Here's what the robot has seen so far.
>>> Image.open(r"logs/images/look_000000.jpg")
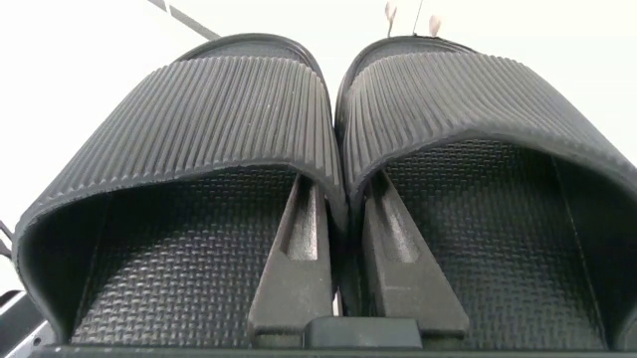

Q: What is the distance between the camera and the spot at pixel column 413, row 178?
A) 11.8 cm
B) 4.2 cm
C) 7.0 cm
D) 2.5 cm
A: A
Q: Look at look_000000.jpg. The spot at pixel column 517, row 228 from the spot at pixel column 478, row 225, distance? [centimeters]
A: 1.3 cm.
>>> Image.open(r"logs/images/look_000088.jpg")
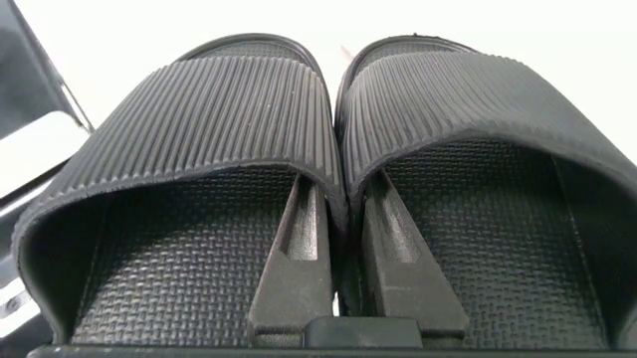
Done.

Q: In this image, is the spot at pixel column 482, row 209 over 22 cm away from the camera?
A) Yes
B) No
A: B
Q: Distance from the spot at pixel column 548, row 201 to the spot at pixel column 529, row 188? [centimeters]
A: 0.8 cm.
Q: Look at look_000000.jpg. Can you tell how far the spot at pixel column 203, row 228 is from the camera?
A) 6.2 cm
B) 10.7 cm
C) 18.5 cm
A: B
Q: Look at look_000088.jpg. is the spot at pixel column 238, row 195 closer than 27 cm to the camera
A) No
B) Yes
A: B
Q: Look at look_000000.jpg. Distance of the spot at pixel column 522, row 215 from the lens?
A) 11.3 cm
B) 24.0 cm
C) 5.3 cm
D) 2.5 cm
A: A
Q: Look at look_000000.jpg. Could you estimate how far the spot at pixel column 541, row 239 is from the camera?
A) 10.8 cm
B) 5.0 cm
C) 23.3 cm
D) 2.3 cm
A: A
